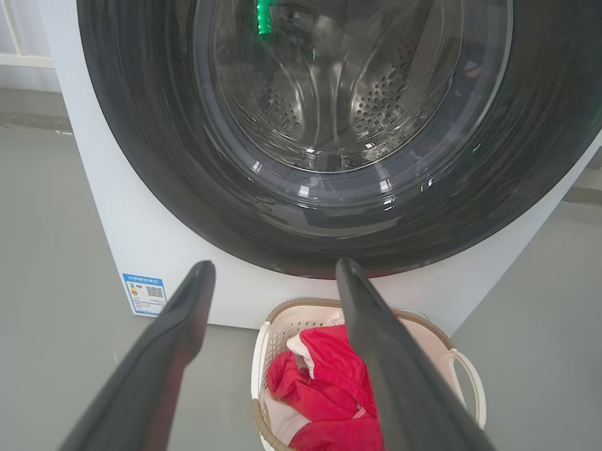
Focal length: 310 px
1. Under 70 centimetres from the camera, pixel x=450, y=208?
Yes
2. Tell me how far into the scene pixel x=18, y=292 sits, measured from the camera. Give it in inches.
Roughly 24.0 inches
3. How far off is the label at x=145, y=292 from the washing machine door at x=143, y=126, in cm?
Roughly 34.3 centimetres
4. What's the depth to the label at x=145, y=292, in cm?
Roughly 54.4 centimetres
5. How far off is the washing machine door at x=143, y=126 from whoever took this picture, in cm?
Roughly 32.5 centimetres
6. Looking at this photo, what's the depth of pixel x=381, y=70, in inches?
Roughly 14.0 inches
